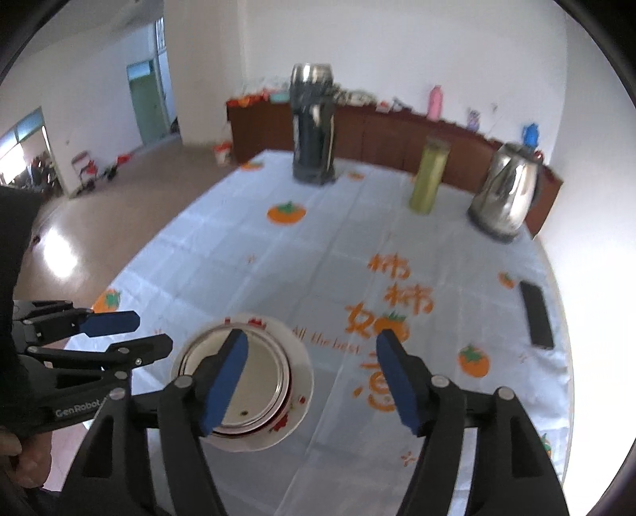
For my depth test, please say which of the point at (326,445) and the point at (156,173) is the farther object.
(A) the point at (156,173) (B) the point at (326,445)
(A)
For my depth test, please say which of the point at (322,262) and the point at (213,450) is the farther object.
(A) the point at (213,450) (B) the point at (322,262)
(B)
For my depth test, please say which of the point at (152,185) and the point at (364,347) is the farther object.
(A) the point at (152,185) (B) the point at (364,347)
(A)
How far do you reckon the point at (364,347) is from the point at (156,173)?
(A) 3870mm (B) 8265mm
(A)
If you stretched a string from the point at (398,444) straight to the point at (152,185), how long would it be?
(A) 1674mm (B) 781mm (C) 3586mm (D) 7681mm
(C)
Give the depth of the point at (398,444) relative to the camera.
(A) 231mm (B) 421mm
(A)
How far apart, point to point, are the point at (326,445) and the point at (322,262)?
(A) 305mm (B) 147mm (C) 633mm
(A)
